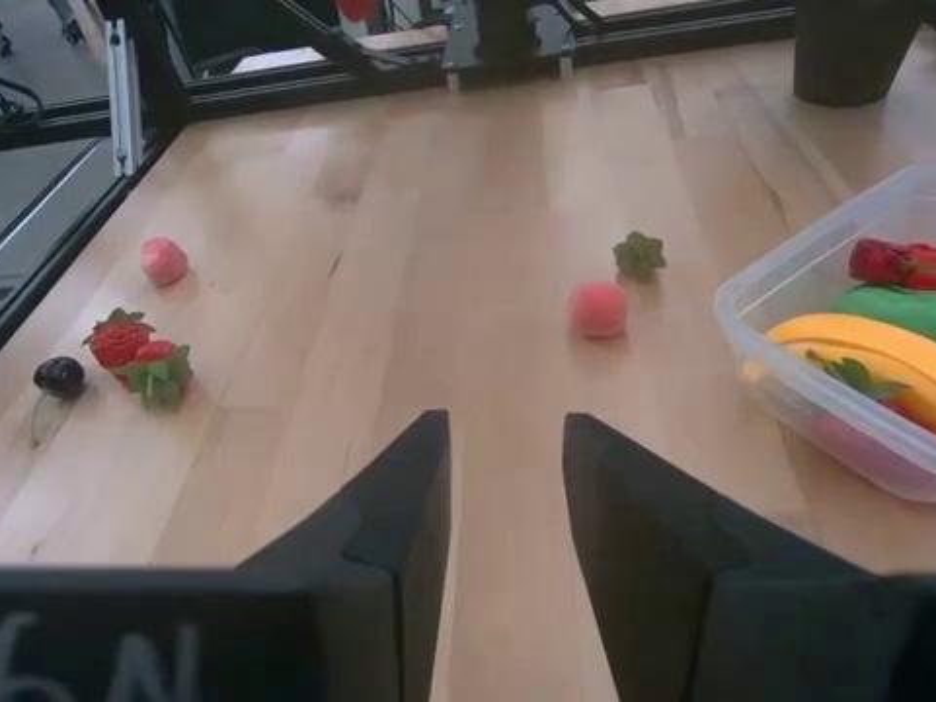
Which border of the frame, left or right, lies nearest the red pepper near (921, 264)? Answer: right
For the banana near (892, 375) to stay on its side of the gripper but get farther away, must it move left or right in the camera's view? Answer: right
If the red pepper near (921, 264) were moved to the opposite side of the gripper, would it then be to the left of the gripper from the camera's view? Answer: yes
